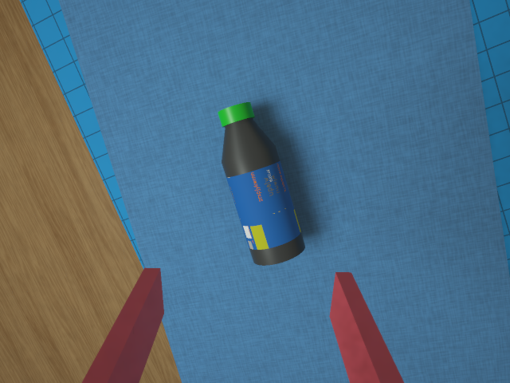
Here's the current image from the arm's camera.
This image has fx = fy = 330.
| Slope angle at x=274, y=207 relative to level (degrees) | 28 degrees |
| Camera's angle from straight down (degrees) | 13 degrees |
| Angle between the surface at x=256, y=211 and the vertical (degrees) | 81 degrees |
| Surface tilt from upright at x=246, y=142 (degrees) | 63 degrees |
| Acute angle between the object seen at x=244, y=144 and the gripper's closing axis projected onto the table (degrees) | 71 degrees |
